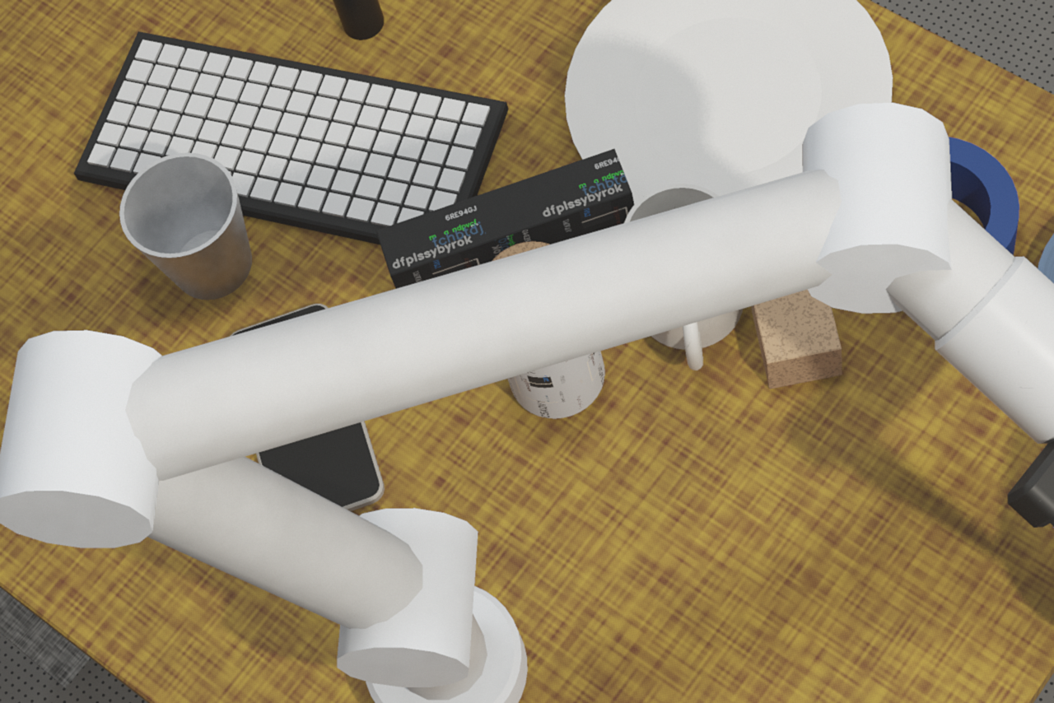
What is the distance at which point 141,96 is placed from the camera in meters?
1.561

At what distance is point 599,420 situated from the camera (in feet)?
4.607

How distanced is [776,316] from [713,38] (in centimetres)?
25.7

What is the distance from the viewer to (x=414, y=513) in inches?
47.10

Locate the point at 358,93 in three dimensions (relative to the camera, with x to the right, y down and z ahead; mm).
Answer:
(-125, -191, 1530)

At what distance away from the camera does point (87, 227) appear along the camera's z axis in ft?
5.027

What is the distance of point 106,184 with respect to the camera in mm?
1541

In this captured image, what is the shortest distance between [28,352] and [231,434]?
0.108 metres

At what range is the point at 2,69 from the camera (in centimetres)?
160.8

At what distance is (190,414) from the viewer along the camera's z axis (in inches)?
39.47

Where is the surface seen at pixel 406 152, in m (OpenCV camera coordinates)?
(-0.088, -0.144, 1.501)

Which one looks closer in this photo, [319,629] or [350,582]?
[350,582]

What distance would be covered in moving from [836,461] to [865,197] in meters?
0.349

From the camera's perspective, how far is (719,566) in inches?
52.99

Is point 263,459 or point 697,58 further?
point 697,58

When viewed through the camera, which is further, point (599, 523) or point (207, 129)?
point (207, 129)

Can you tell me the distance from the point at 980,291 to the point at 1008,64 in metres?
1.558
